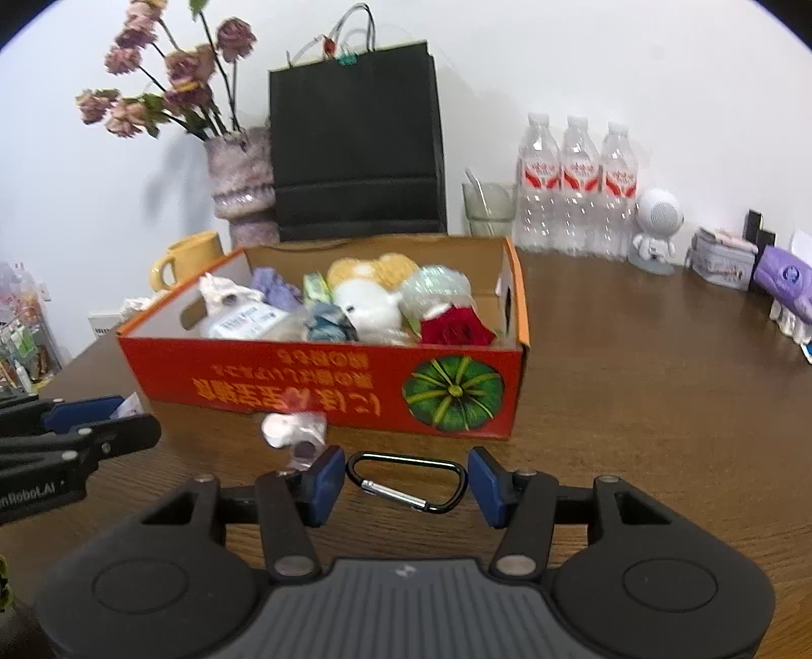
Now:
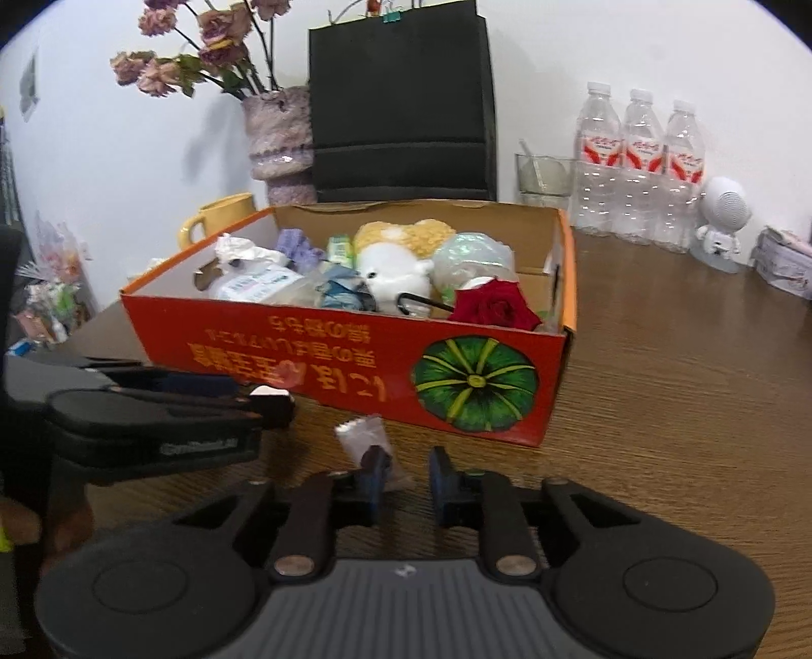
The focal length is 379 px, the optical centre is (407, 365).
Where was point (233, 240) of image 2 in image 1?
[216, 280]
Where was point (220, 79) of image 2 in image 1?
[183, 119]
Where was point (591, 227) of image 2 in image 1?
[535, 246]
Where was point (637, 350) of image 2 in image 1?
[582, 353]
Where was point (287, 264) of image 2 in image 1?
[265, 301]
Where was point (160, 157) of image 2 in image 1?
[119, 195]
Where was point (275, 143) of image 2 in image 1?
[239, 183]
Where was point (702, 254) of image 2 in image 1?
[639, 261]
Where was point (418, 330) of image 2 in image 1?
[408, 354]
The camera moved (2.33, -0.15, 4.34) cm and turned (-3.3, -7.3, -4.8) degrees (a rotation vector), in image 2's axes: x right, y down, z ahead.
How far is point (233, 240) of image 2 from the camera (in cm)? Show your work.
Match in image 1: (216, 280)
Lens distortion: too large to triangulate
Estimated depth ≈ 33.7 cm
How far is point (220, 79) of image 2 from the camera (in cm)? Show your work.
Match in image 1: (183, 119)
Lens distortion: too large to triangulate
Estimated depth ≈ 42.7 cm
